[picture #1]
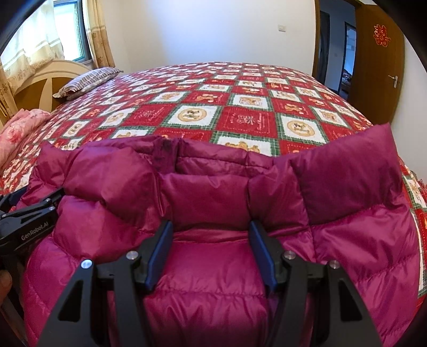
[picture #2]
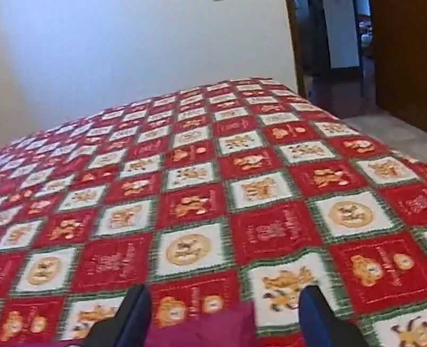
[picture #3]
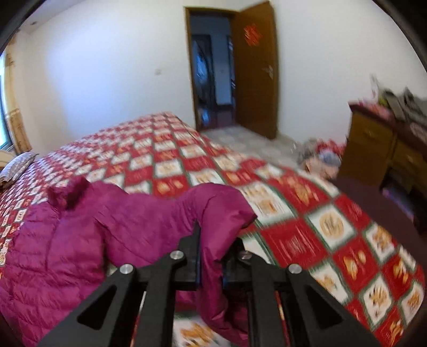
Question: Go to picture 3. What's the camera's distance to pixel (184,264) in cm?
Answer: 7.4 cm

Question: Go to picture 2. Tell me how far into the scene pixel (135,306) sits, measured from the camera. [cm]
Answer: 9.2 cm

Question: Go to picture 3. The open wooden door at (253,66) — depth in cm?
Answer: 176.1 cm

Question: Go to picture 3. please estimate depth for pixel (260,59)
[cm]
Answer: 155.9 cm

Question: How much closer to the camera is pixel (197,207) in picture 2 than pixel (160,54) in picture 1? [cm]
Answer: 109.4 cm

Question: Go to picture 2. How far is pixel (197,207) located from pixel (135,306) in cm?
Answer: 33.6 cm

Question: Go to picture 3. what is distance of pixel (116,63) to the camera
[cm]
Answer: 142.7 cm

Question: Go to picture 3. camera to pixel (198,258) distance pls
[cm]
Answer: 7.9 cm

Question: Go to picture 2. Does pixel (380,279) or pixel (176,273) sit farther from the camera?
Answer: Pixel (176,273)

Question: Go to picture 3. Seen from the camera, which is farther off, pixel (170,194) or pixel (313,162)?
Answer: Pixel (313,162)

